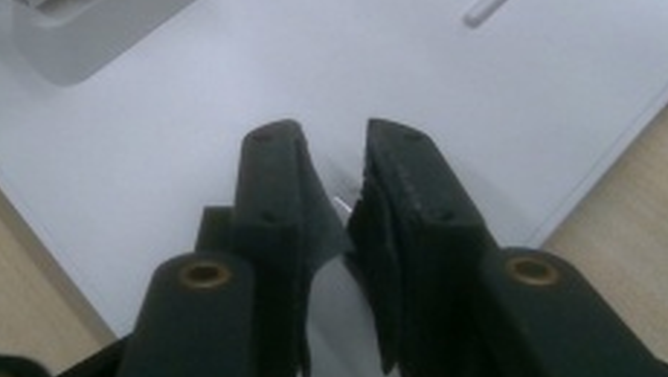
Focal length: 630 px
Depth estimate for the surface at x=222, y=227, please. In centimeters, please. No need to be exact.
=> The surface at x=222, y=227 is at a depth of 8 cm.
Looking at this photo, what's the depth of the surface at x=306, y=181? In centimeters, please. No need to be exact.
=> The surface at x=306, y=181 sits 9 cm from the camera.
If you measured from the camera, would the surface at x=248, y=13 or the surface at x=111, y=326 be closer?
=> In this photo, of the surface at x=248, y=13 and the surface at x=111, y=326, the one closer to the camera is the surface at x=111, y=326.
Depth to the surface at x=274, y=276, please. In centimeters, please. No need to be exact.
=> From the lens, the surface at x=274, y=276 is about 7 cm away.
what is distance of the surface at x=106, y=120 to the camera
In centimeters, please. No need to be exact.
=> From the lens, the surface at x=106, y=120 is about 12 cm away.
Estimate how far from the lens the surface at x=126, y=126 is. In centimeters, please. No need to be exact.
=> Measured from the camera, the surface at x=126, y=126 is 12 cm away.
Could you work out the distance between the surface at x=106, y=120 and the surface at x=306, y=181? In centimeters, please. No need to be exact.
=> The segment joining the surface at x=106, y=120 and the surface at x=306, y=181 has a length of 5 cm.
